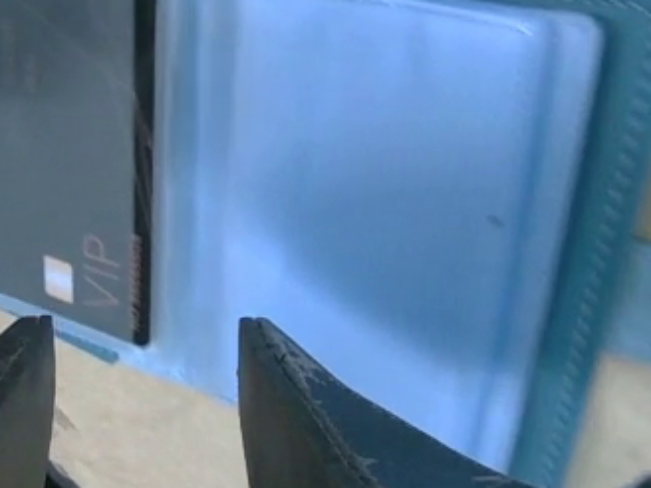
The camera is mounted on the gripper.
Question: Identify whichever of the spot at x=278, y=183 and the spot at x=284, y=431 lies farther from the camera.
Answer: I'd go with the spot at x=278, y=183.

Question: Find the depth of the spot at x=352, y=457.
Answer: Maybe 8.7 centimeters.

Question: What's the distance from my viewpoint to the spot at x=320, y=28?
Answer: About 15.0 centimeters.

